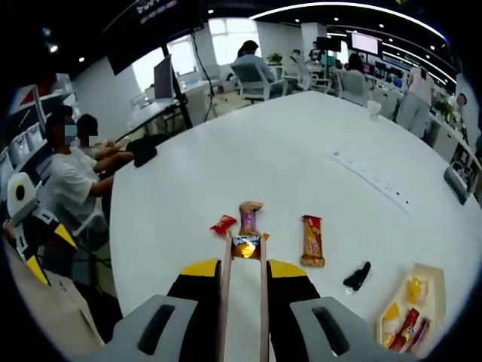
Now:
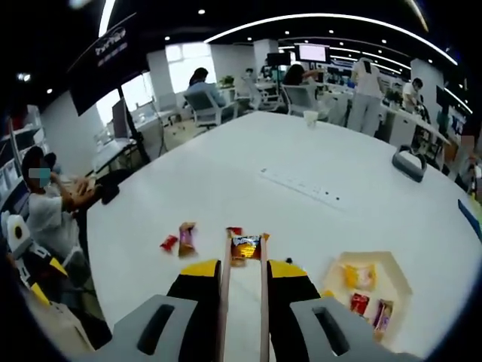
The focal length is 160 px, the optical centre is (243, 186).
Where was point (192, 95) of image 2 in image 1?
[240, 66]
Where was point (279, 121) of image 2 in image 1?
[337, 105]
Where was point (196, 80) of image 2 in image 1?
[244, 52]
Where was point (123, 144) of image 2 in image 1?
[165, 104]
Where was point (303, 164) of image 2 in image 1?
[374, 156]
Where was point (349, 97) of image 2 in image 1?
[399, 97]
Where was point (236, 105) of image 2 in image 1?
[285, 83]
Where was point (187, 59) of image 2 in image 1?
[232, 34]
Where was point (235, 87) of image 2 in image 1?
[282, 66]
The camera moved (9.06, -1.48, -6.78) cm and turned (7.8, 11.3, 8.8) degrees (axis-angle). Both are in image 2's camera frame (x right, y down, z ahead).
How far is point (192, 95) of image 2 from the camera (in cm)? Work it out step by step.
Match in image 1: (240, 66)
Lens distortion: too large to triangulate
Estimated depth ~ 163.3 cm
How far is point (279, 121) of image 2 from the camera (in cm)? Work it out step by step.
Match in image 1: (337, 105)
Lens distortion: too large to triangulate
Estimated depth ~ 82.6 cm
